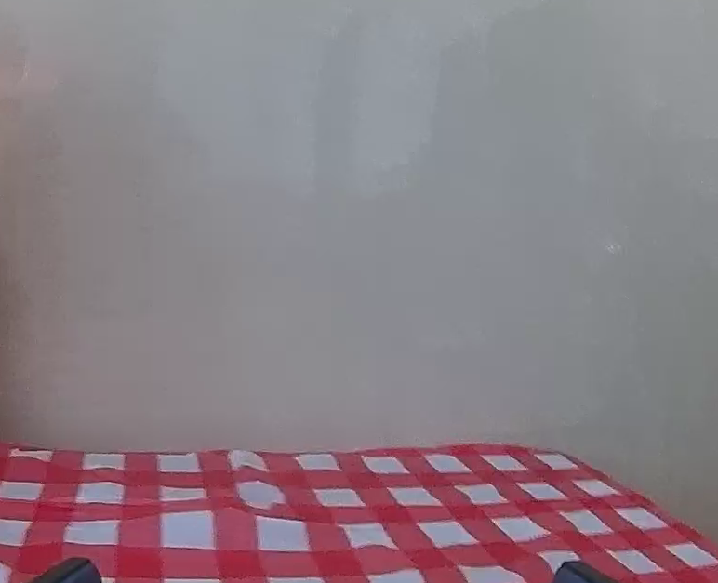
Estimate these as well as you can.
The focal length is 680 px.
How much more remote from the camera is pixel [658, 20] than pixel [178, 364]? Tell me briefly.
Estimated 102 mm.
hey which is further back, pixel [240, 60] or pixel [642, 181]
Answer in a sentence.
Pixel [642, 181], it's more distant.
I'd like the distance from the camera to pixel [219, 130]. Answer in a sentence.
The camera is 518 mm from pixel [219, 130].
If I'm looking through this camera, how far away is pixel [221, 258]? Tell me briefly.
Maybe 528 mm.
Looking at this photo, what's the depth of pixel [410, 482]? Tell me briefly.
Estimated at 503 mm.
